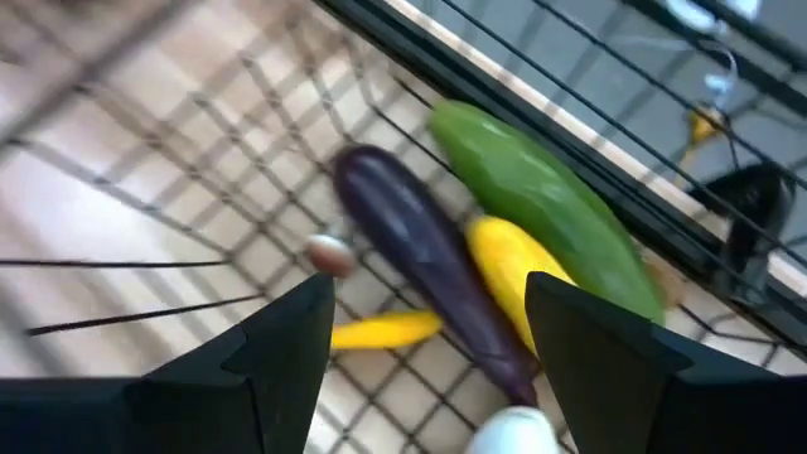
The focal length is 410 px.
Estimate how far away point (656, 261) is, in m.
0.237
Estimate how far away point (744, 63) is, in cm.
121.6
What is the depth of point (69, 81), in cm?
27.0
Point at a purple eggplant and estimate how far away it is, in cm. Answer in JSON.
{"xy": [423, 257], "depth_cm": 20.4}
